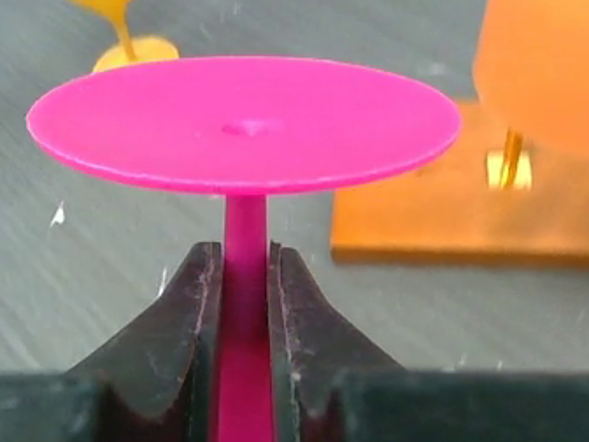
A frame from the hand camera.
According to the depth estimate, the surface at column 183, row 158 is 10.5 centimeters from the camera.
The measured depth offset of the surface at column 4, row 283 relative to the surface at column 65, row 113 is 33.0 centimeters.
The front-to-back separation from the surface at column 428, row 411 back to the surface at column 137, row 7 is 57.9 centimeters.
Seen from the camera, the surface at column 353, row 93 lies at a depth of 13.6 centimeters.
